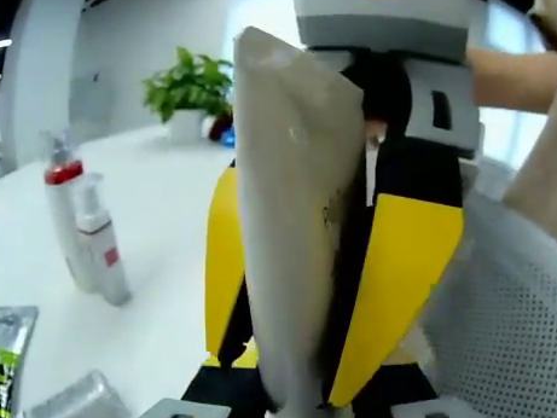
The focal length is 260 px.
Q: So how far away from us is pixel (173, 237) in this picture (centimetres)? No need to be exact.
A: 33 cm.
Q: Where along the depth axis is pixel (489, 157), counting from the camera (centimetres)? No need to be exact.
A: 175 cm.
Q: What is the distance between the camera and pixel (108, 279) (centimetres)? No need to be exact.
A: 19 cm.
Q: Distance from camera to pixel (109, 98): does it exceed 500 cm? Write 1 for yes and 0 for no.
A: 0
